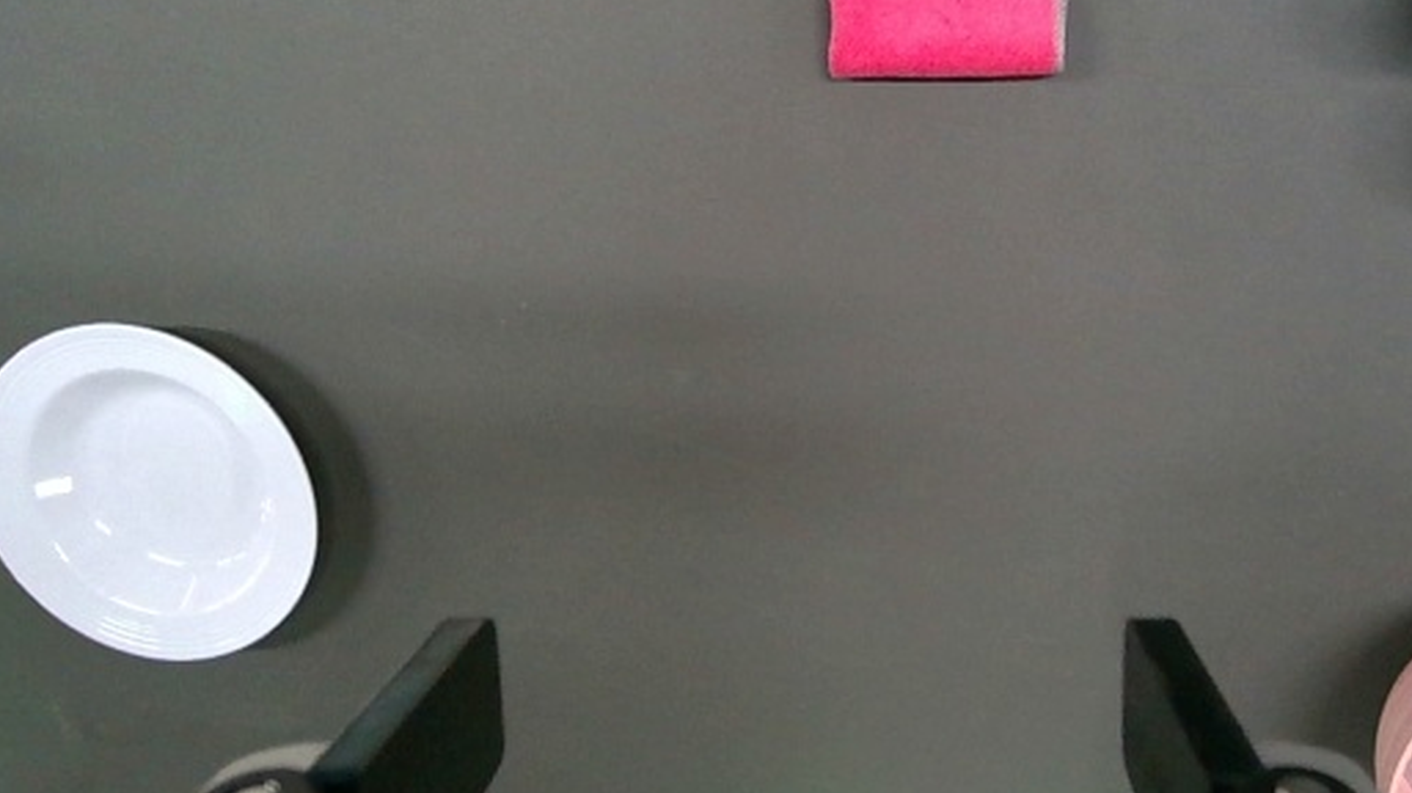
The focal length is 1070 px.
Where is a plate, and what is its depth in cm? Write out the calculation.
Position in the image: (141, 483)
Endpoints: (11, 360), (276, 624)
Apparent size = √((276 - 11)² + (624 - 360)²) = 374 px
Actual size ≈ 22.0 cm
Depth = focal length × actual size / apparent size = 1070 × 22.0 / 374 = 62.9 cm
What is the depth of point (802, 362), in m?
0.609
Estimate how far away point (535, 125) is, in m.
0.592
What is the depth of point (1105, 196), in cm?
57.0
